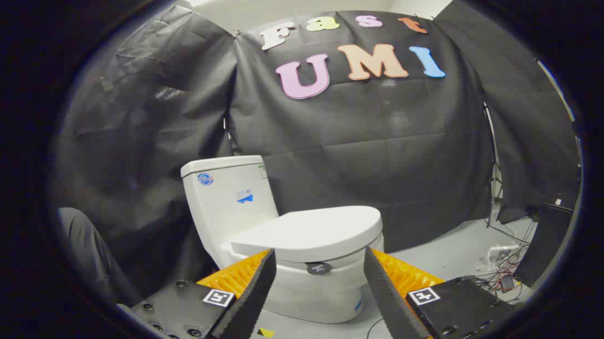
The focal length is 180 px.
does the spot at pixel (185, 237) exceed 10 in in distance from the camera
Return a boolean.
True
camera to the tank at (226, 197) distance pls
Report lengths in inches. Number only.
21.7
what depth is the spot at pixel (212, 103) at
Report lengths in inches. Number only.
33.2
